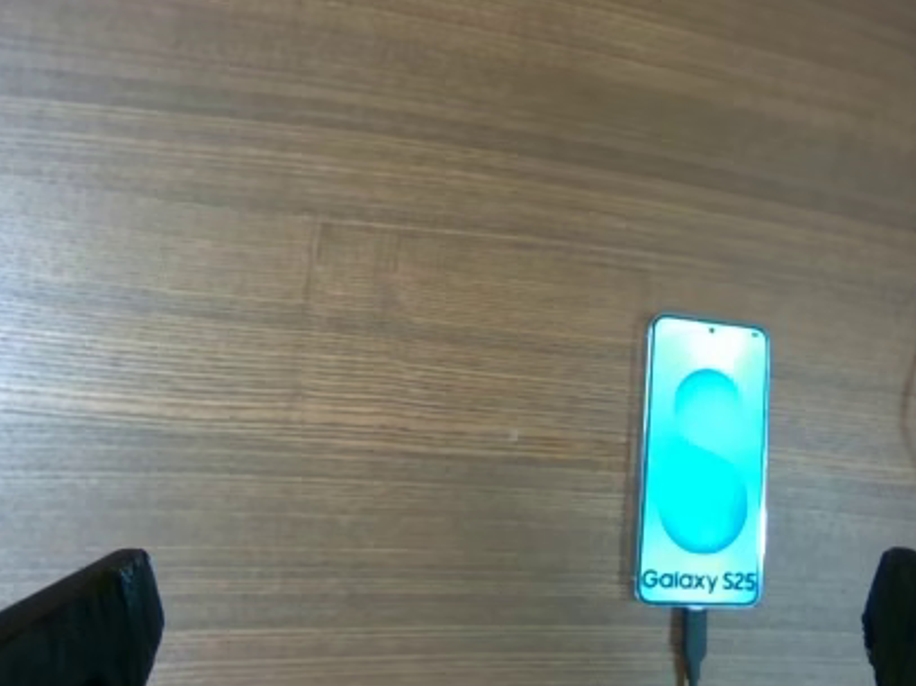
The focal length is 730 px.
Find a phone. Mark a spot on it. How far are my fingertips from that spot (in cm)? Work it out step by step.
Where the fingertips would meet: pixel (512, 588), depth ≈ 9.5 cm
Phone: pixel (705, 403), depth ≈ 38.0 cm
Ahead = object depth − fingertip depth = 38.0 − 9.5 = 28.5 cm
Right of the fingertips ≈ 9.8 cm
Down from the fingertips ≈ 0.4 cm
Distance = √(ahead² + right² + down²) = √(28.5² + 9.8² + 0.4²) = 30.1 cm
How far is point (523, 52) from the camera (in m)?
0.386
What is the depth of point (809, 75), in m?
0.438
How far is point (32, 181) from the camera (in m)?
0.313
